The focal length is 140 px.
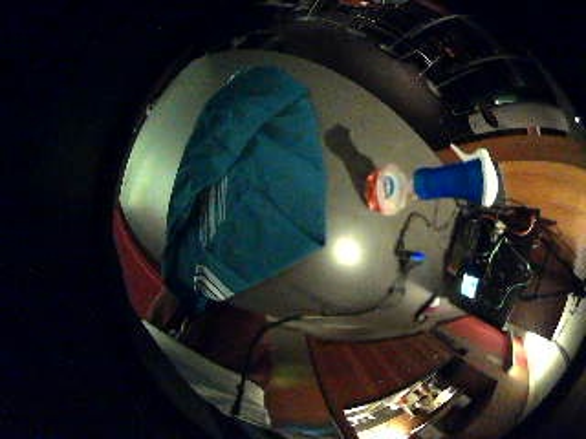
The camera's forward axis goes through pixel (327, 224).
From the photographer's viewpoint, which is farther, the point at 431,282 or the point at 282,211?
the point at 431,282

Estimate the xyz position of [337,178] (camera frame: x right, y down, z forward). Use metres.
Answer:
(0.022, -0.101, 0.295)

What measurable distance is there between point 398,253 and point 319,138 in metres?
0.36

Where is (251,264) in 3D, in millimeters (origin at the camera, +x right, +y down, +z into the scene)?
(-157, 83, 258)

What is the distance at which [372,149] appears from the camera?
0.31 m

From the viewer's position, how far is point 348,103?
0.27 meters

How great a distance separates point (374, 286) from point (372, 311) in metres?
0.10

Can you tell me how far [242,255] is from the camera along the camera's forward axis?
25.1cm

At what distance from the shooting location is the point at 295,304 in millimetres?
306

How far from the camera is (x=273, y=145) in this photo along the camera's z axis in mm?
231

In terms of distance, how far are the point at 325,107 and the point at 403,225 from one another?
37.1 centimetres

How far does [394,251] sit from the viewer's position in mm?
362

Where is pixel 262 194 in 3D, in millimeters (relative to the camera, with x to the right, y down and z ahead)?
(-125, -57, 248)

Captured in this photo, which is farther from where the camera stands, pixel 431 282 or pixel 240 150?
pixel 431 282

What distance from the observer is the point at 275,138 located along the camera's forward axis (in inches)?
9.01

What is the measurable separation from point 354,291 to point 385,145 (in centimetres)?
39.5

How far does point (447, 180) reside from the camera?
11.8 cm

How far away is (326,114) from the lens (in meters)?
0.27

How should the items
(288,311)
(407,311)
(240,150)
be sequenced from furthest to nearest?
(407,311) → (288,311) → (240,150)

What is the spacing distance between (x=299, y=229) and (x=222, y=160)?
209mm

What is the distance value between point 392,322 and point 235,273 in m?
0.53

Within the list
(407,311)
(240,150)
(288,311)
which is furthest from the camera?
(407,311)

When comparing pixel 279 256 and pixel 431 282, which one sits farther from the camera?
pixel 431 282
